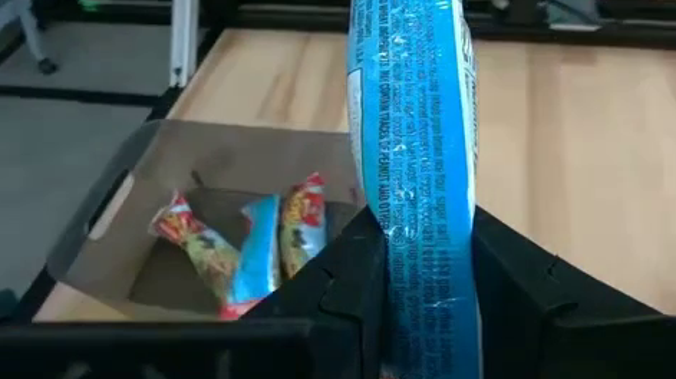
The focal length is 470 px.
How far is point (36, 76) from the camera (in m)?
1.911
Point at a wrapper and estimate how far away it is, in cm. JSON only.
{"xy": [411, 69], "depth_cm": 9.3}
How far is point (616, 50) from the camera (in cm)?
51.1
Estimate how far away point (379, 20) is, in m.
0.098
